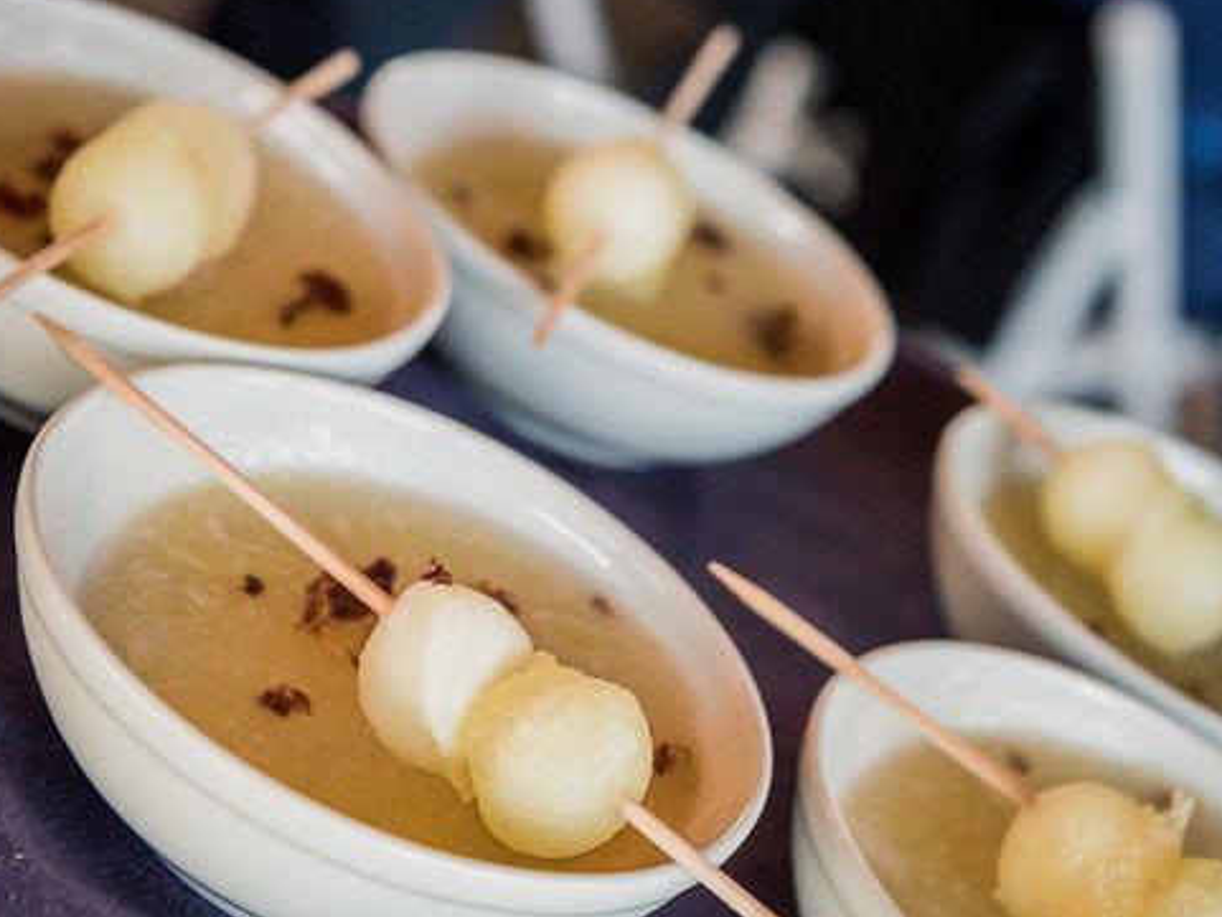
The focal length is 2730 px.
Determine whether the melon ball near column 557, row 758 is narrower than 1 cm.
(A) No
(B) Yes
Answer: (A)
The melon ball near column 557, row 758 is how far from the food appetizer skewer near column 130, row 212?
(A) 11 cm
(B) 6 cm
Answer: (A)
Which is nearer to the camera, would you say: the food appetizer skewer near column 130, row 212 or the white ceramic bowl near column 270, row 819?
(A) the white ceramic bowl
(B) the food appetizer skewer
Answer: (A)
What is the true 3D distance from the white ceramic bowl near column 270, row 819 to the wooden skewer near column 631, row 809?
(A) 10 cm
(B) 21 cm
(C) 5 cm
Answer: (C)
